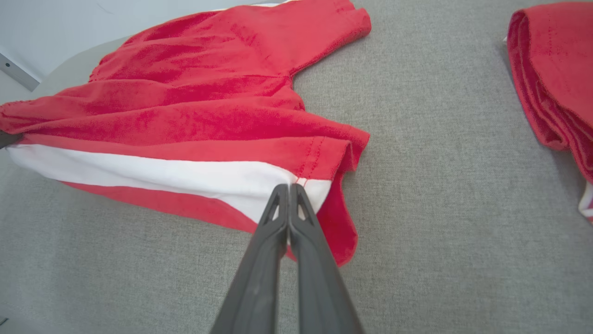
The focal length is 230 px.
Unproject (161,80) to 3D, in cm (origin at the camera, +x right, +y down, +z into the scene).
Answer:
(-14.0, -8.8, 23.4)

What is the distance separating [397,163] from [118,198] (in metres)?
0.226

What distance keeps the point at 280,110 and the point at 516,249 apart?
16.5cm

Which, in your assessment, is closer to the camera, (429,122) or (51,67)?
(429,122)

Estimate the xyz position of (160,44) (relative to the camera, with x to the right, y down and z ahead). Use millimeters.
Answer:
(-144, -129, 238)

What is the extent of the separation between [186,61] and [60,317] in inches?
10.32

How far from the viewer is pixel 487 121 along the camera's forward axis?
0.153 m

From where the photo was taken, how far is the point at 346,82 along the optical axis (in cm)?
19.5

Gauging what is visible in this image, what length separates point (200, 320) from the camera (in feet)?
0.504

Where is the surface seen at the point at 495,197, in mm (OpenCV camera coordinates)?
(120, 19, 135)

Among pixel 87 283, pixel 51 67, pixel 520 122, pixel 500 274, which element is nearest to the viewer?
pixel 500 274

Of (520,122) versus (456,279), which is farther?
(520,122)

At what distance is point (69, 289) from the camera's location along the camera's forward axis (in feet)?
0.615

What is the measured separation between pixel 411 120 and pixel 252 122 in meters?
0.117

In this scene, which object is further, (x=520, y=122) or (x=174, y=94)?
(x=174, y=94)

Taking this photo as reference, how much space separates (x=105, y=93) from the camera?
196 millimetres

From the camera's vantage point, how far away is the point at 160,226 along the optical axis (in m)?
0.182

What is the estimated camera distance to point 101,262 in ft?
0.613

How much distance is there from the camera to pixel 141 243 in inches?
7.16

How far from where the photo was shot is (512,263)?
0.400 ft

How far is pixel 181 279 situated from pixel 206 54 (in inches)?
8.45

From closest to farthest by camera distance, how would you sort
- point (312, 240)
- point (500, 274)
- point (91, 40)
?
point (312, 240) < point (500, 274) < point (91, 40)

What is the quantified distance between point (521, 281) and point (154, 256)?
24.1 cm
